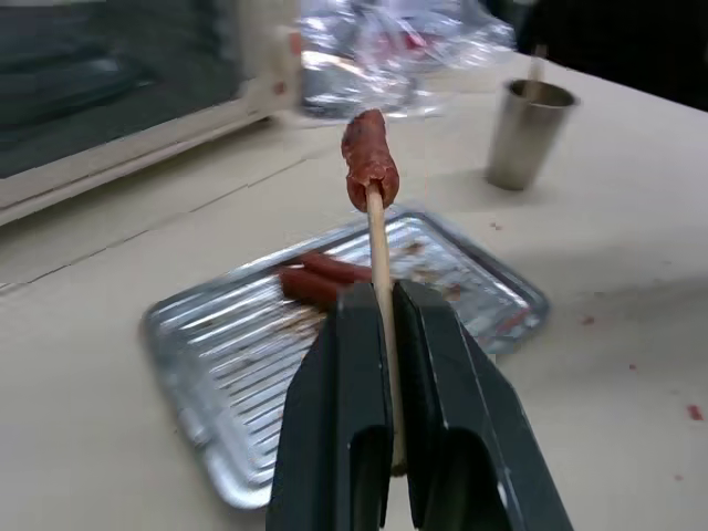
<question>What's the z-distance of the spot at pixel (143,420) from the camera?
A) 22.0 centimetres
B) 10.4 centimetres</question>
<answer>A) 22.0 centimetres</answer>
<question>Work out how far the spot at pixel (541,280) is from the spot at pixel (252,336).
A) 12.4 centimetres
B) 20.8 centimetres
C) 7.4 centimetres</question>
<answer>B) 20.8 centimetres</answer>
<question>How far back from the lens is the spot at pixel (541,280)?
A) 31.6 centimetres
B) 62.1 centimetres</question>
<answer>A) 31.6 centimetres</answer>
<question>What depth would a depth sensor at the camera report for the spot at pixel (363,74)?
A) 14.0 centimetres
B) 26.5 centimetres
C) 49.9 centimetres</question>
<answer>C) 49.9 centimetres</answer>
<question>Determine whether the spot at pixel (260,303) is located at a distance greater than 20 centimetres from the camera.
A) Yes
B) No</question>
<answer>A) Yes</answer>
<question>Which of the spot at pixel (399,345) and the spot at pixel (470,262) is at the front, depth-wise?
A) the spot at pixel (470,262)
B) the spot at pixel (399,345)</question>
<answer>B) the spot at pixel (399,345)</answer>
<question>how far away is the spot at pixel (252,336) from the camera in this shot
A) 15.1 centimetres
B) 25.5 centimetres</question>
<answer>B) 25.5 centimetres</answer>
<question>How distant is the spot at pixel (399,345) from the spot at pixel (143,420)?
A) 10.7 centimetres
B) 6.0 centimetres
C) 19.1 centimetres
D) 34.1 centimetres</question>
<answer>C) 19.1 centimetres</answer>
